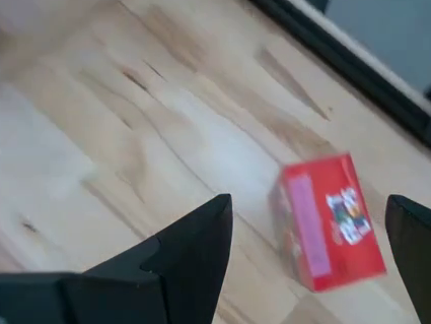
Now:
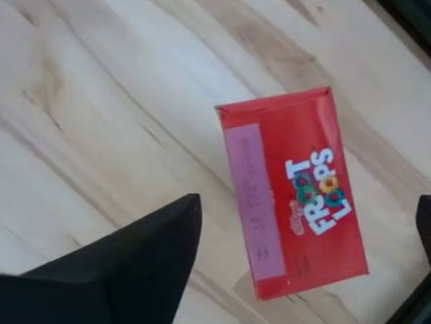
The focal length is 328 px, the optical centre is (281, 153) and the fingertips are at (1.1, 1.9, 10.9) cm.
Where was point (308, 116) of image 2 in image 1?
[337, 168]
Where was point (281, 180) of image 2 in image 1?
[324, 208]
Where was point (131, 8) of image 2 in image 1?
[200, 116]
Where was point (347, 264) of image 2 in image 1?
[371, 267]
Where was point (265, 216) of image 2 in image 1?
[316, 232]
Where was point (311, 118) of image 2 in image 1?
[340, 170]
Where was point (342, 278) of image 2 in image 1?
[368, 277]
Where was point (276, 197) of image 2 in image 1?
[322, 219]
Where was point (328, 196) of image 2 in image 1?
[354, 218]
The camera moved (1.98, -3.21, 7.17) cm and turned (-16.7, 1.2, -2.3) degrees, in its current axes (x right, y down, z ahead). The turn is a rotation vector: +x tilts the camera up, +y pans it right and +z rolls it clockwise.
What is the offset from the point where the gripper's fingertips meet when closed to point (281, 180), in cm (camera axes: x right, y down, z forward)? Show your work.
In image 1: (324, 208)
Lens distortion: small
With the camera's turn undone = (324, 208) rotated by (16.7, -1.2, 2.3) degrees = (316, 113)
Parallax in y = 113 - 180 = -67 px
Pixels from centre = 113 - 153 = -40 px
Depth = (focal length * move down - pixels from centre * move ahead) / parallax = (328 * (-3.21) - (-40) * 7.17) / (-67) = (-1052.88 - (-286.8)) / (-67) = -766.08 / (-67) = 11.4 cm
Right of the camera = (x - centre x) * depth / focal length = (281 - 281) * 11.4 / 328 = 0.0 cm
Down from the camera = (y - centre y) * depth / focal length = (180 - 153) * 11.4 / 328 = 0.9 cm
Offset = (right, down, depth) - fingertips = (0.0, 0.9, 11.4) - (1.1, 1.9, 10.9) = (-1.1, -1.0, 0.5) cm
Would closing now pinch that exact spot? maybe
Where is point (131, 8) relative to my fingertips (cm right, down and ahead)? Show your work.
In image 1: (200, 116)
Lens distortion: small
With the camera's turn undone = (200, 116) rotated by (16.7, -1.2, 2.3) degrees = (189, 9)
Parallax in x = 189 - 131 = 58 px
Pixels from centre = 189 - 281 = -92 px
Depth = (focal length * move right - pixels from centre * move ahead) / parallax = (328 * 1.98 - (-92) * 7.17) / 58 = (649.44 - (-659.64)) / 58 = 1309.08 / 58 = 22.6 cm
Right of the camera ~ -10.5 cm
Down from the camera ~ -10.1 cm
Offset = (right, down, depth) - fingertips = (-10.5, -10.1, 22.6) - (1.1, 1.9, 10.9) = (-11.6, -12.0, 11.7) cm
Would closing now pinch that exact spot? no
